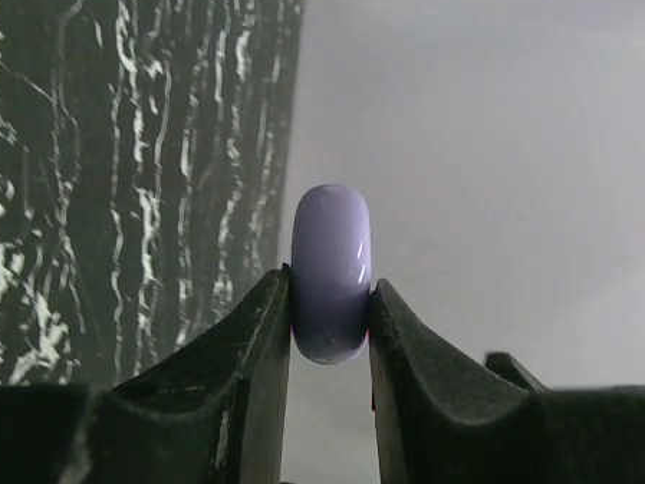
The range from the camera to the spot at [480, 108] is 28in.
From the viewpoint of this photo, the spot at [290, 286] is 6in away.
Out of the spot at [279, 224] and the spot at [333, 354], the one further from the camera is the spot at [279, 224].
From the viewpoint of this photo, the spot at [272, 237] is 28in away.
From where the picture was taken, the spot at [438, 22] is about 27in away.
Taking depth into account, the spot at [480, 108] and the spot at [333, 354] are 25in apart.
